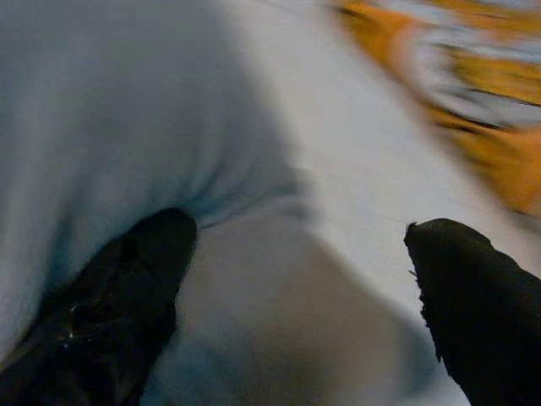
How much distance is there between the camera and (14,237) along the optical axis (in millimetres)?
69

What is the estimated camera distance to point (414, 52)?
0.39 metres

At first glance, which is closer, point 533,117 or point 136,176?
point 136,176

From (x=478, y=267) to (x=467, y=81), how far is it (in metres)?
0.36

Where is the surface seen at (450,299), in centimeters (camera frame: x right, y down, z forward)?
(4.2, 2.3, 7.9)

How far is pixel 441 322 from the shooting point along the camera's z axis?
0.08 m

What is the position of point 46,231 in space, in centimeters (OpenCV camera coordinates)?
(-4.5, 0.6, 6.9)

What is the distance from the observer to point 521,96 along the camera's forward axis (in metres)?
0.35

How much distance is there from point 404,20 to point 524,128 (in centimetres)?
20.1

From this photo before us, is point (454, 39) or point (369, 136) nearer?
point (369, 136)

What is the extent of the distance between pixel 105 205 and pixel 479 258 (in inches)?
3.31

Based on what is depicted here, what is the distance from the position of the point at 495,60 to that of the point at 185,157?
0.53m

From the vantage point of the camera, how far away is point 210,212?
11.2 centimetres

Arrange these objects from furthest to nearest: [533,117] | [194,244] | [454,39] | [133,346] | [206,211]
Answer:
[454,39]
[533,117]
[206,211]
[194,244]
[133,346]

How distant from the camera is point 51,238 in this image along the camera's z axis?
0.227 ft

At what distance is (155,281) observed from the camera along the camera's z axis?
71 millimetres

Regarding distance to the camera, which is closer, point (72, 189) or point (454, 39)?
point (72, 189)

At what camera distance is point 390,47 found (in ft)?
1.35

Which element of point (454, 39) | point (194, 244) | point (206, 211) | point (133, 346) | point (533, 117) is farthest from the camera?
point (454, 39)

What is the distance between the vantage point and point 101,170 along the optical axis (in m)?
0.08

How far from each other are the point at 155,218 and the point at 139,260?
0.040 feet

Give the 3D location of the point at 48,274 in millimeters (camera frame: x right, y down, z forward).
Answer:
(-43, 14, 67)
